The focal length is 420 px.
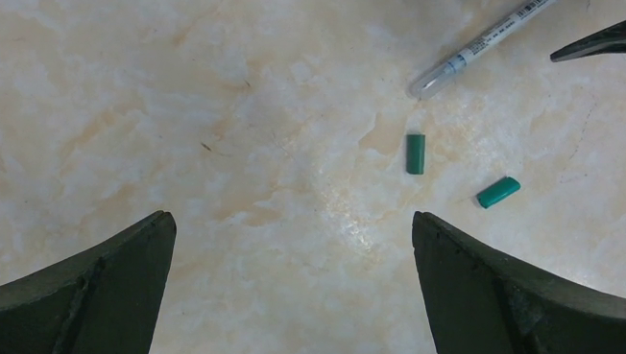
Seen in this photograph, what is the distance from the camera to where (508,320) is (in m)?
0.086

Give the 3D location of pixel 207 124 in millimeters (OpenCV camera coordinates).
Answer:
(-78, -39, 304)

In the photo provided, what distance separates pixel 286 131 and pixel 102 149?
13.7 centimetres

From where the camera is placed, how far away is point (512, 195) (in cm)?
33.8

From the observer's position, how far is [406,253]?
1.088 feet

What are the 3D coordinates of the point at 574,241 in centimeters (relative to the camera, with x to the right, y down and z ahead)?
(21.3, 5.2, 34.7)

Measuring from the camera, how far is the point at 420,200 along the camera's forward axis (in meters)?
0.329

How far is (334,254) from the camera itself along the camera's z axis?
1.066 feet

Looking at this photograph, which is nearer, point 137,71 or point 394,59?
point 137,71

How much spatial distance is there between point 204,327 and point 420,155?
0.693 ft

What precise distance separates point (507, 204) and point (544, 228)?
0.125 ft

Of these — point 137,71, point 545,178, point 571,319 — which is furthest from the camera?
point 545,178

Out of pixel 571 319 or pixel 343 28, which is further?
pixel 343 28

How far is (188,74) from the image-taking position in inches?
11.79

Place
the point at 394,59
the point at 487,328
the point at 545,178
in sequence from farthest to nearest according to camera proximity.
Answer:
the point at 545,178, the point at 394,59, the point at 487,328

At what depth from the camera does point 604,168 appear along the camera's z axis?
34.4 centimetres

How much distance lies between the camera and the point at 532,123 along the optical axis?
1.095 feet

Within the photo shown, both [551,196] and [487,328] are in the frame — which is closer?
[487,328]

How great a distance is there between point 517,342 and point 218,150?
256 mm

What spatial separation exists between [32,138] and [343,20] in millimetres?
245

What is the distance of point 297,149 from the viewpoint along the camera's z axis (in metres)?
0.314

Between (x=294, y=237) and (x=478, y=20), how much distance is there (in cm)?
21.9

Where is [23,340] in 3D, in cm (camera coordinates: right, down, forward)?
(-4.7, 2.6, 6.4)
